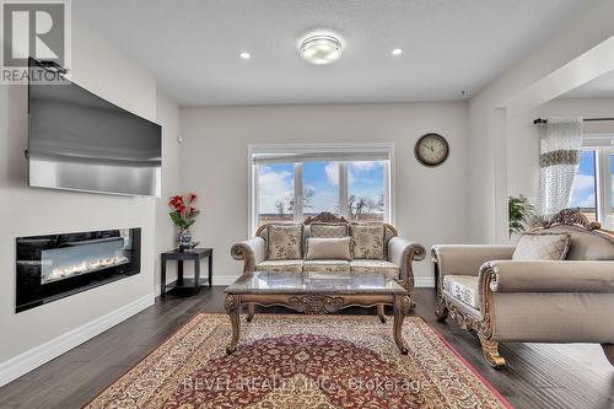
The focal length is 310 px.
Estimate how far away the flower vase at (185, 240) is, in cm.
410.5
